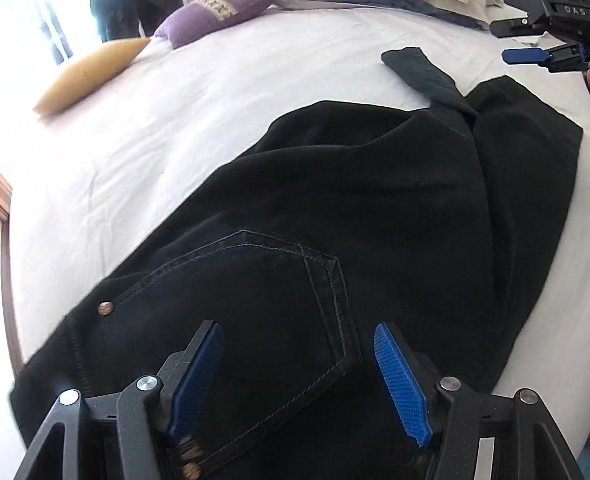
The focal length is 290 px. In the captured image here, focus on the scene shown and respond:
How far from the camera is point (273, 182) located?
0.215 metres

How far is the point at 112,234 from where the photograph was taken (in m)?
0.271

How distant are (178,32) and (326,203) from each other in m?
0.908

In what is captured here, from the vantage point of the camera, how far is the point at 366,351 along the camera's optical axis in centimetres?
15.3

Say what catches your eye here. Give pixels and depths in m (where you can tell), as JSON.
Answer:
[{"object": "white bed sheet", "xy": [195, 105]}, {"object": "back pocket", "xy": [260, 324], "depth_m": 0.159}, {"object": "black denim pants", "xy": [354, 240], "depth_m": 0.191}]

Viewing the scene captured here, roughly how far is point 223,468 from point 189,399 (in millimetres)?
87

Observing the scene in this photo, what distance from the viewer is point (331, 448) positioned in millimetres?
127

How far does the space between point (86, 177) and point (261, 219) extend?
1.177 feet

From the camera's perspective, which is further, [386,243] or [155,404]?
[386,243]

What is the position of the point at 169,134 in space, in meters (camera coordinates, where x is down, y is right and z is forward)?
(-0.158, -0.187, 0.387)

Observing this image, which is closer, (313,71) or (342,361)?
(342,361)

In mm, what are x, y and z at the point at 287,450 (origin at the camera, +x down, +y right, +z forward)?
(112, -4, 127)

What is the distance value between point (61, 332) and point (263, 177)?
0.194m

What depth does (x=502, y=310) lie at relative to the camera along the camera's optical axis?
0.162m

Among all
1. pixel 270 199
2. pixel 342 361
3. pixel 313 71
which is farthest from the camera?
pixel 313 71

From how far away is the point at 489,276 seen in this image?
0.555 ft

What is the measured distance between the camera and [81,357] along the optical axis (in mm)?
144

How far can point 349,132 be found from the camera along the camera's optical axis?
0.244 m
